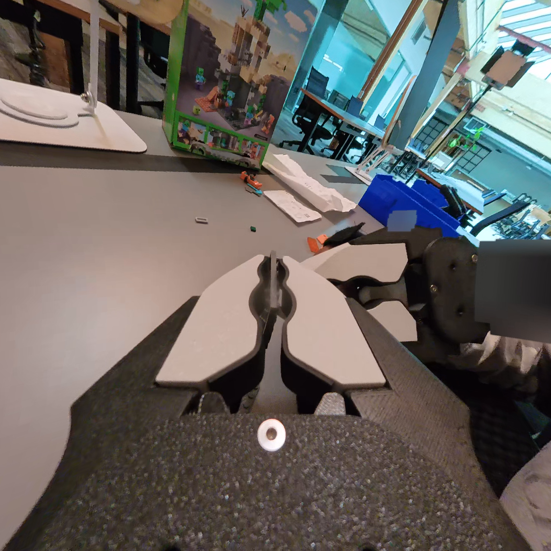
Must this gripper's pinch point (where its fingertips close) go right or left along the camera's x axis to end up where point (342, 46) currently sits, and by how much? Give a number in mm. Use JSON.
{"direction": "right", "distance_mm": 1437}

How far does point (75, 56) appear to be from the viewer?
1.253 metres

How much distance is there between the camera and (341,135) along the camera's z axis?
3.752m

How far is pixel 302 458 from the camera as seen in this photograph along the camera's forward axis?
4.6 centimetres

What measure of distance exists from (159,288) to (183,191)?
0.187 meters

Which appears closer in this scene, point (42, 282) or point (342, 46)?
point (42, 282)

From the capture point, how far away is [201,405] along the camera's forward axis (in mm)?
57

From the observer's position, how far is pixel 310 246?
394mm

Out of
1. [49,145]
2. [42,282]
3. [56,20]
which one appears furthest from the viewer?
[56,20]

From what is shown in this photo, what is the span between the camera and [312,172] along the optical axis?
762 millimetres

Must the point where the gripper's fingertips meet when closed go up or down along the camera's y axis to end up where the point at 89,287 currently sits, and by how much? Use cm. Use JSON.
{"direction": "down", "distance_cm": 1.9}

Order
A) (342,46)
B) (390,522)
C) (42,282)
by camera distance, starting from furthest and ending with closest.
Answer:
1. (342,46)
2. (42,282)
3. (390,522)

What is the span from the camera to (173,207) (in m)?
0.308

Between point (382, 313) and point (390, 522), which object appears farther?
point (382, 313)

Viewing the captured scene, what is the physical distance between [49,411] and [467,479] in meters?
0.193

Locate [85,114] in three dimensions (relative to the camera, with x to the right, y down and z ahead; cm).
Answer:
(-29.2, -24.8, 35.6)

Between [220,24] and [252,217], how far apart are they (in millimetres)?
274

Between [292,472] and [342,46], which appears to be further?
[342,46]

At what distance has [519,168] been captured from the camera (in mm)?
4760

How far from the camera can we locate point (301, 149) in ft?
10.505

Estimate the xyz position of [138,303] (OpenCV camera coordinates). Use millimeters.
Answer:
(-118, 24, 199)

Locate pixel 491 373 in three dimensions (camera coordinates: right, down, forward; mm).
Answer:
(264, 120, 283)

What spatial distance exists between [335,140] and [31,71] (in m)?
4.755

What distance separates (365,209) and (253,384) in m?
0.753

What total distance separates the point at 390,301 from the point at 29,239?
290mm

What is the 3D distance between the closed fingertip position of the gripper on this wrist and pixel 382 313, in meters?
0.078

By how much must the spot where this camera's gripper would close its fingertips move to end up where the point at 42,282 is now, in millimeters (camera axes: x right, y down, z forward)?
(-177, 15, 33)
